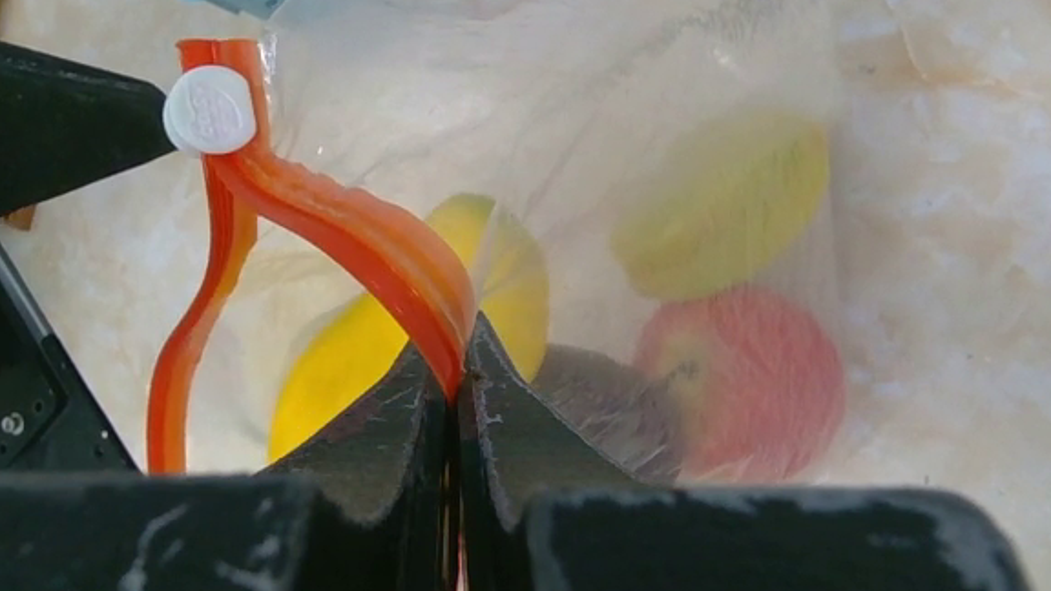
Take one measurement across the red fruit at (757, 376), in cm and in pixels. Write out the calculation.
True span ~ 7.4 cm
Opposite edges: (681, 413), (831, 341)
Apparent span = sqrt((831 - 681)**2 + (413 - 341)**2) = 166 px
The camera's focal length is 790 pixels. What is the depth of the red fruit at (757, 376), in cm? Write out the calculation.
Distance from the camera = focal length * true span / apparent span = 790 * 7.4 / 166 = 35.2 cm
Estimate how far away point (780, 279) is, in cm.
35.1
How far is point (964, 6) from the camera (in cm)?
34.4
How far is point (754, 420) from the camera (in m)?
0.34
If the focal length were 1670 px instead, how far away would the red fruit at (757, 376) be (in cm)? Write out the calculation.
Distance from the camera = focal length * true span / apparent span = 1670 * 7.4 / 166 = 74.4 cm
